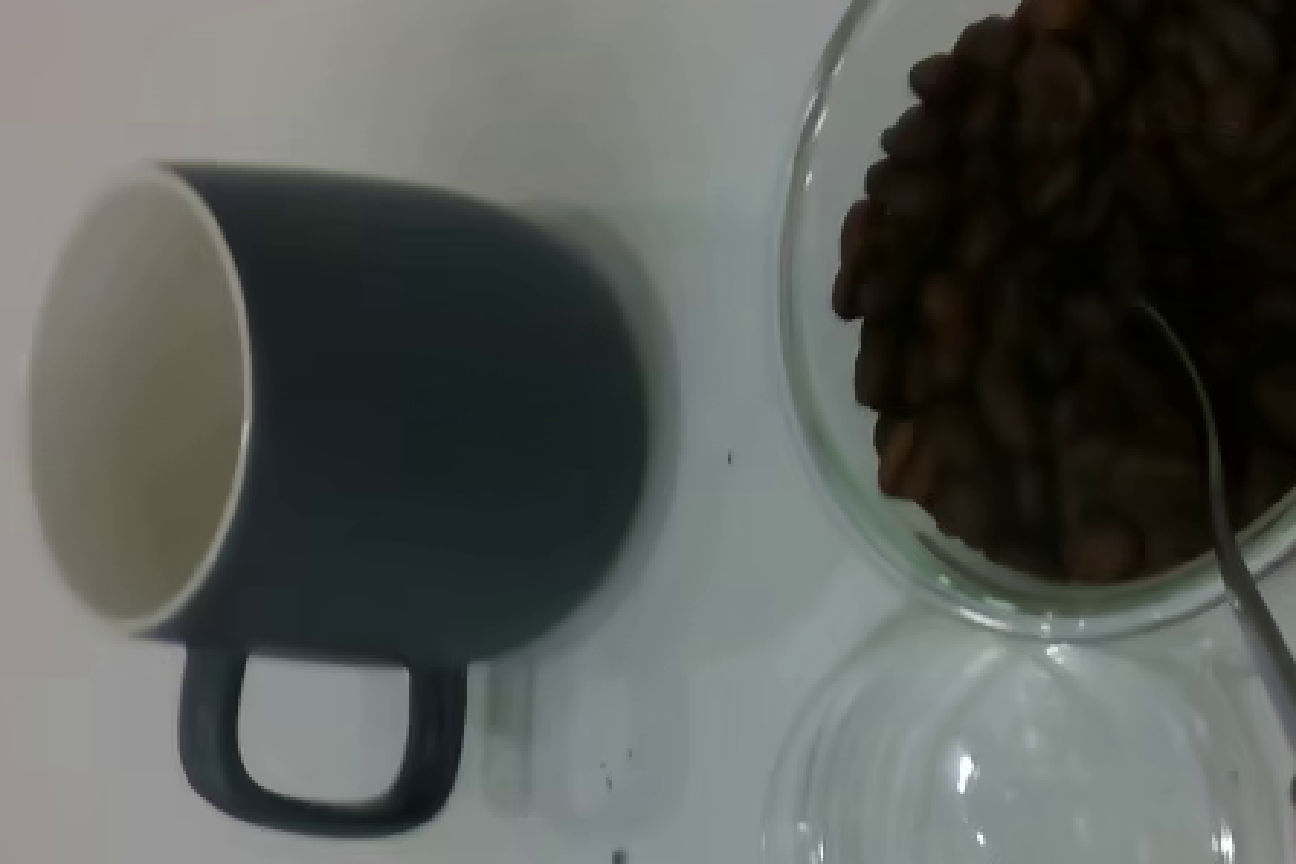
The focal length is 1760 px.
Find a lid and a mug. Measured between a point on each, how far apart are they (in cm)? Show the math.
Lid: pixel (1022, 842), depth: about 29.6 cm
Mug: pixel (340, 407), depth: about 29.5 cm
Difference across the image: about 13.5 cm
Depth difference = 29.6 - 29.5 = 0.1 cm
Total distance = sqrt(difference across the image^2 + depth difference^2) = sqrt(13.5^2 + 0.1^2) = 13.5 cm
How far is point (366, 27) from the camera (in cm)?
41.5
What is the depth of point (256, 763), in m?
0.45
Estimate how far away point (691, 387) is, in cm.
34.6
